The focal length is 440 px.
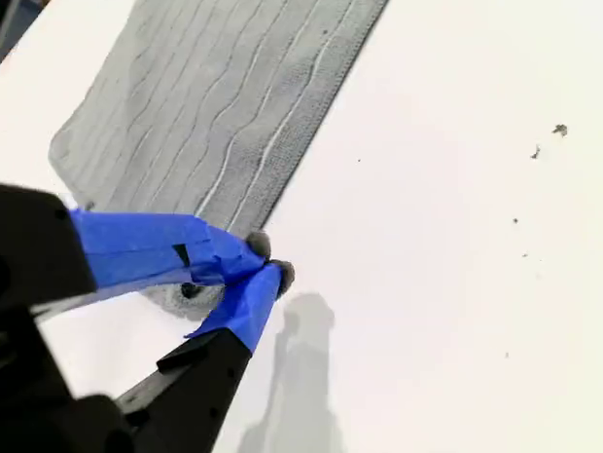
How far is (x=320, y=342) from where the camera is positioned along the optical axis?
0.157 metres

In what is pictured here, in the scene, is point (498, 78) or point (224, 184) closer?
point (498, 78)

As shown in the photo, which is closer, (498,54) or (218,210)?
(498,54)

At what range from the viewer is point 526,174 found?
0.431 ft

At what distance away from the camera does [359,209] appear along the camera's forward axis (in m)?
0.166

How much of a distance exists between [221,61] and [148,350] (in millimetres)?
172

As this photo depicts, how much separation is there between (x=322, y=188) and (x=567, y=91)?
0.298 ft

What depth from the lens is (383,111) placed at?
175 mm

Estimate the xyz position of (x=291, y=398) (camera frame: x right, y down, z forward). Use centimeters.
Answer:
(-0.4, 6.1, 15.6)

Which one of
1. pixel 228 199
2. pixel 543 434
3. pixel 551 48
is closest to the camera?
pixel 543 434

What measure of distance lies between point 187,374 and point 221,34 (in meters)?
0.252

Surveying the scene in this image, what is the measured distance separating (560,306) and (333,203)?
0.287 feet

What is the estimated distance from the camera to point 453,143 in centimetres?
15.1

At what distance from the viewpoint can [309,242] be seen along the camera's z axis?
0.176 m

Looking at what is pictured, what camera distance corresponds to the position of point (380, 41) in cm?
19.0

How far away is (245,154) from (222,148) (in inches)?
0.88

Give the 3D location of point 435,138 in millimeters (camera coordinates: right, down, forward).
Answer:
(48, -31, 156)

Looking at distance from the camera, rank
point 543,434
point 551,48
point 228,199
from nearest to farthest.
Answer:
point 543,434 < point 551,48 < point 228,199

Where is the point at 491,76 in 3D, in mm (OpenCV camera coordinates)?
(65, -51, 151)

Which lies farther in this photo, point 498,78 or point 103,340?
point 103,340

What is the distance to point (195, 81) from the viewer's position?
0.931 ft

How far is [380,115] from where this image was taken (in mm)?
176

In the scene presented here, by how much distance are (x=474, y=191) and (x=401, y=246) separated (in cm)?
2.9
